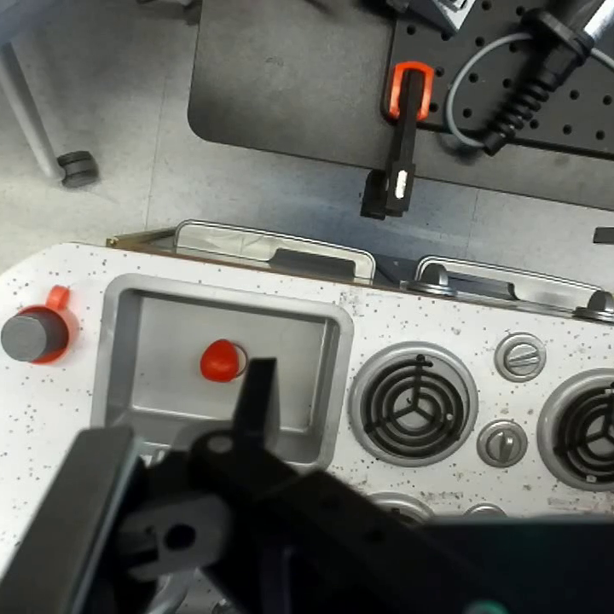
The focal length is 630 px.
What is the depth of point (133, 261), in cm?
62.9
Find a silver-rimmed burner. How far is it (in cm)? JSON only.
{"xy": [415, 390], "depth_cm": 65.0}
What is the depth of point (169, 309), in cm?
70.0
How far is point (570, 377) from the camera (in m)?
0.67
